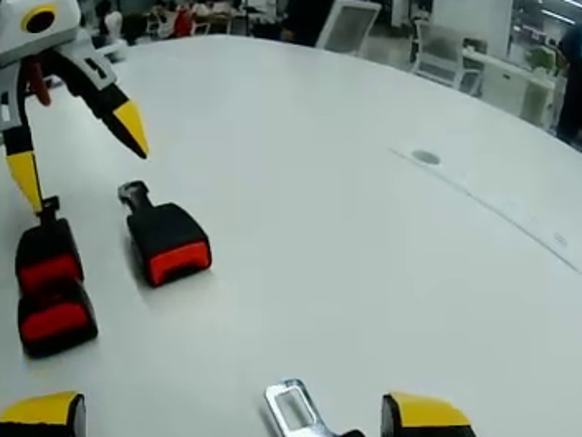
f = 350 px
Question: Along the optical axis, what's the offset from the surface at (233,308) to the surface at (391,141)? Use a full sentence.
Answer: Along the viewing axis, the surface at (391,141) lies beyond the surface at (233,308) by 10.6 inches.

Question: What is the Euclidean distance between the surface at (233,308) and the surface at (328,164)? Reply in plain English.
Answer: Straight-line distance, the surface at (233,308) to the surface at (328,164): 9.4 inches.

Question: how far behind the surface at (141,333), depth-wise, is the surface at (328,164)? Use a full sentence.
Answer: The surface at (328,164) is farther from the camera than the surface at (141,333) by 8.4 inches.

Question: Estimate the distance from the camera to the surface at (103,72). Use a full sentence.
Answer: The surface at (103,72) sits 9.4 inches from the camera.

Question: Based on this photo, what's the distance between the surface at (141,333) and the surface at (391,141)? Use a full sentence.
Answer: The straight-line distance between the surface at (141,333) and the surface at (391,141) is 16.8 inches.

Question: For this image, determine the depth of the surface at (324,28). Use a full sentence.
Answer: The depth of the surface at (324,28) is 55.3 inches.

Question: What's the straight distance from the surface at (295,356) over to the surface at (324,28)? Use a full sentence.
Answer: The distance from the surface at (295,356) to the surface at (324,28) is 60.2 inches.

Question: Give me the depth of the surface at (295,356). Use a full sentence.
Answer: Along the camera's viewing axis, the surface at (295,356) is 7.8 inches out.

